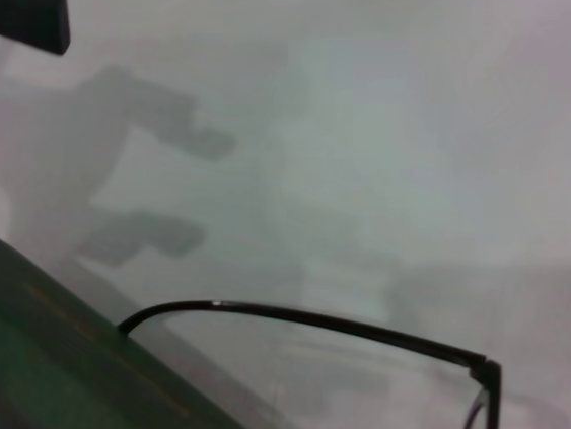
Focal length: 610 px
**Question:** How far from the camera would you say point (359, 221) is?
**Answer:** Approximately 25.7 cm.

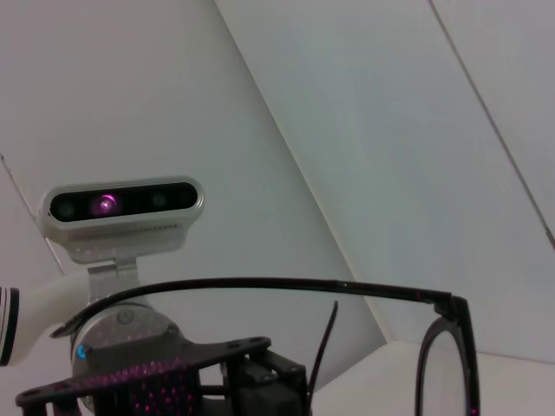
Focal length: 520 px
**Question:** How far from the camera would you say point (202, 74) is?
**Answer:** Approximately 79.7 cm.

